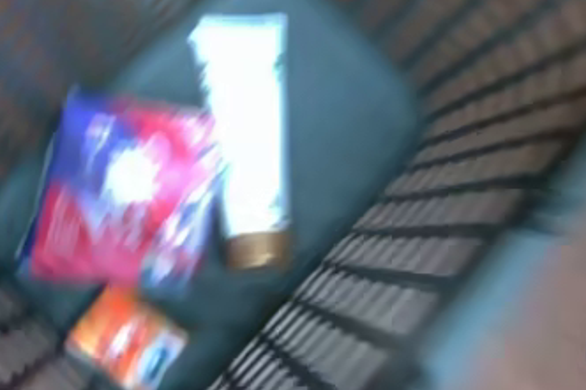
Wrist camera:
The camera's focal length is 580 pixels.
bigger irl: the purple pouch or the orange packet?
purple pouch
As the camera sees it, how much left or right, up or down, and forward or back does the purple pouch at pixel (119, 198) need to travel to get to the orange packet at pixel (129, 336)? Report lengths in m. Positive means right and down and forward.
(+0.006, +0.101, +0.006)
